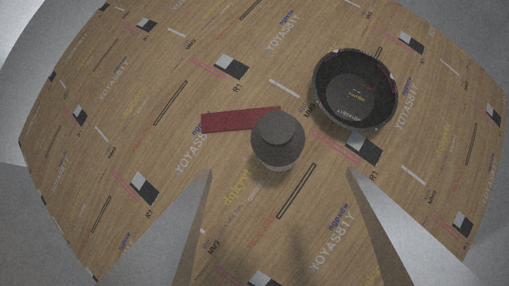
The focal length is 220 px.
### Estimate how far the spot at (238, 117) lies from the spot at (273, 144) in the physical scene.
15.2 centimetres

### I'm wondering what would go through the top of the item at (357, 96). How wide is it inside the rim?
12.0 centimetres

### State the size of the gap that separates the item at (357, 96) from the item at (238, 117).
5.4 centimetres

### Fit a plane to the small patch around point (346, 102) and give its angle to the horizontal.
0°

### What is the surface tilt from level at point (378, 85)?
54°

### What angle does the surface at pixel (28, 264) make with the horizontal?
90°

